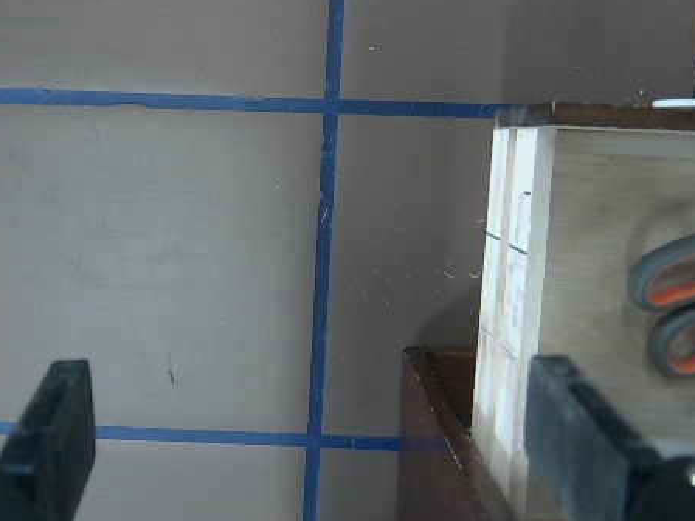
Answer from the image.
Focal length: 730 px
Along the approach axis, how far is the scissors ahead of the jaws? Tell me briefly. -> The scissors: 20.7 cm.
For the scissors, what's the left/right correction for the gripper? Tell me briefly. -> Should be 20.2 cm to the right.
